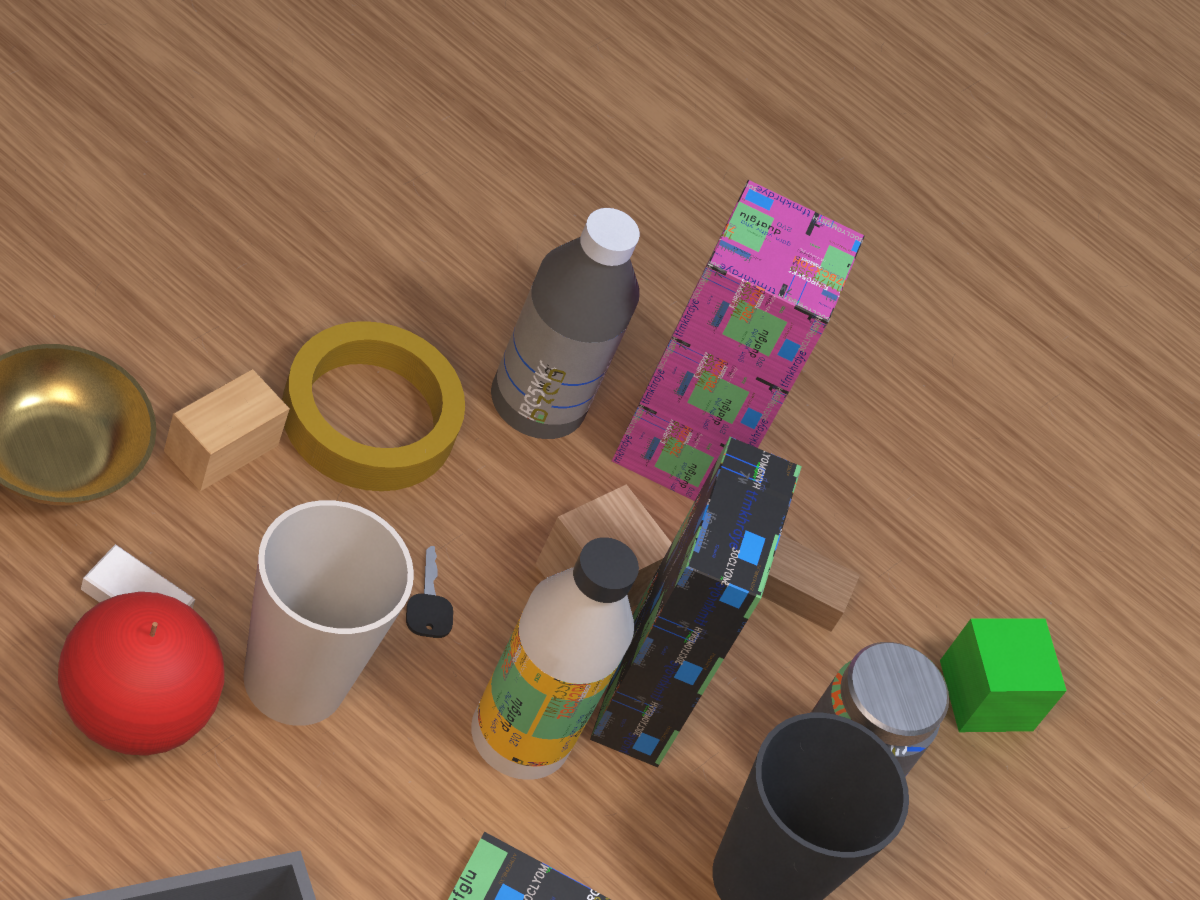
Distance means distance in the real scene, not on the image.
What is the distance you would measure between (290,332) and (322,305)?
0.030 meters

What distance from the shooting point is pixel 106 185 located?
1574 millimetres

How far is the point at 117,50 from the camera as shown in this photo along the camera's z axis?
1637 mm

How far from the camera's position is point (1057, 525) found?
162.6 centimetres

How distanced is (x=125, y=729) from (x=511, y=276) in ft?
1.410

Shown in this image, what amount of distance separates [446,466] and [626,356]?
0.490 feet

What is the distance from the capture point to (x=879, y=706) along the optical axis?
138.2 cm

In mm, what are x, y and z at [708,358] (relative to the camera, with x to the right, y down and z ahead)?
(60, -51, 1466)

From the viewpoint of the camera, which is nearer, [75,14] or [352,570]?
[352,570]

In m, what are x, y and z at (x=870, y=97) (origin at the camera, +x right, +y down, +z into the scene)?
(0.183, -0.239, 1.799)

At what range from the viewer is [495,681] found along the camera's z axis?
138.6 centimetres

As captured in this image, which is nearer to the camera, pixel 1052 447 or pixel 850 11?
pixel 1052 447

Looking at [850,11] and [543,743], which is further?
[850,11]

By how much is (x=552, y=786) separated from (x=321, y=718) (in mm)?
129

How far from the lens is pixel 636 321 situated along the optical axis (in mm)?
1627

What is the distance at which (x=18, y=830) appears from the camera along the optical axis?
4.342ft

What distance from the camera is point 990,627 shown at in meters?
1.505

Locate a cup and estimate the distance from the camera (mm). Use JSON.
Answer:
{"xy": [819, 802], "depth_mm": 1408}
